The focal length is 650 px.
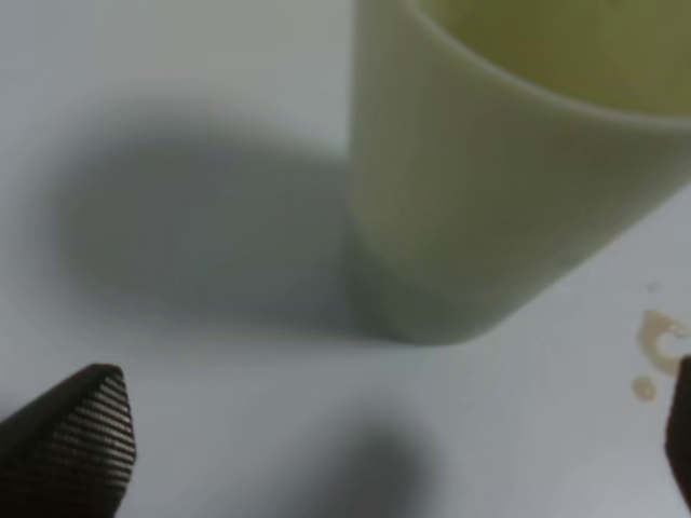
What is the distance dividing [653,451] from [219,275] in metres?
0.113

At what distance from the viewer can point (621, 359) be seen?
16.9 cm

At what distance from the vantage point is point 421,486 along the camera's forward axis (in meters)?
0.146

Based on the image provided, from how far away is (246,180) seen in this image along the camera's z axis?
182mm

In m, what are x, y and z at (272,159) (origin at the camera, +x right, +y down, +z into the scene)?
(-0.020, -0.027, 0.187)

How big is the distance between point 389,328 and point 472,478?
0.040 metres

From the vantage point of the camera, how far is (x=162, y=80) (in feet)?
0.644

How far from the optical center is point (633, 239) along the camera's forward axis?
18.9 cm

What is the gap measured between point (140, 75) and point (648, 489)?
17.4 centimetres

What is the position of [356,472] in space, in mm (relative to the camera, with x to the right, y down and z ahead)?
(3, 48, 146)

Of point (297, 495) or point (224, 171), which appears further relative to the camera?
point (224, 171)

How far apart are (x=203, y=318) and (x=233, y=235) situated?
2.5 centimetres

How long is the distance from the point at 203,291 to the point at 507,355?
0.078 meters

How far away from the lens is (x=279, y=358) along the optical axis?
6.19 inches

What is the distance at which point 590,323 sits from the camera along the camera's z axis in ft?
0.569

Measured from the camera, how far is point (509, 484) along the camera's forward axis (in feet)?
0.489

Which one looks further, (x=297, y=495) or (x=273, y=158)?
(x=273, y=158)

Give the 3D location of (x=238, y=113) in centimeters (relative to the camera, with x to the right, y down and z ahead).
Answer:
(-3.1, -4.2, 19.4)

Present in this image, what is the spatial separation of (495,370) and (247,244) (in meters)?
0.071

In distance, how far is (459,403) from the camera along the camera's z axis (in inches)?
6.20
